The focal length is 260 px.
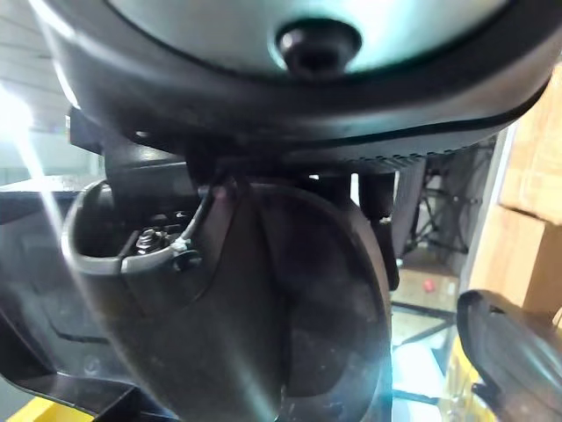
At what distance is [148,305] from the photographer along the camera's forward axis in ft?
0.194

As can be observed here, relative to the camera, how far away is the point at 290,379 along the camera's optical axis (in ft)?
0.345

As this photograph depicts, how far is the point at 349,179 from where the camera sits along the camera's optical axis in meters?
0.102

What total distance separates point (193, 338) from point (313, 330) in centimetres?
5.2

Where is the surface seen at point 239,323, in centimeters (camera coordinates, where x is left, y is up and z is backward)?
(1.3, -3.0, -7.2)

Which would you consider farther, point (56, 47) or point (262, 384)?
point (262, 384)

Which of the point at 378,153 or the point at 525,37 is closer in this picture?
the point at 525,37

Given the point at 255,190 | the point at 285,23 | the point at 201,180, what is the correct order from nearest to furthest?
1. the point at 285,23
2. the point at 201,180
3. the point at 255,190

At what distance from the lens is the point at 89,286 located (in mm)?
59

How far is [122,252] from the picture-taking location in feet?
0.201

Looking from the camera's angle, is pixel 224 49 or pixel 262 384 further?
pixel 262 384

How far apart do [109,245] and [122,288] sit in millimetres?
14

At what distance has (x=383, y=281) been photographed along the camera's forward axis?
4.14 inches

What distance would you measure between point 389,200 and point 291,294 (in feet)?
0.223

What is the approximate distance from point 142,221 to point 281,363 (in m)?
0.068

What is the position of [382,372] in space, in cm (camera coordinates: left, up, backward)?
(-3.9, -6.5, -10.9)

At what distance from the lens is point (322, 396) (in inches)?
4.31

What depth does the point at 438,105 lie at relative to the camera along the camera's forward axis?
0.049m

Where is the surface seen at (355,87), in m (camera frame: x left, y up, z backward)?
(-0.013, 0.023, -0.049)

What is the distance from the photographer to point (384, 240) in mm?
131

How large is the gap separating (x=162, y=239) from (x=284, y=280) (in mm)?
49

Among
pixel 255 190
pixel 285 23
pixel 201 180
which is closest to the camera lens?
pixel 285 23

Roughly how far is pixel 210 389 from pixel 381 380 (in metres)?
0.075
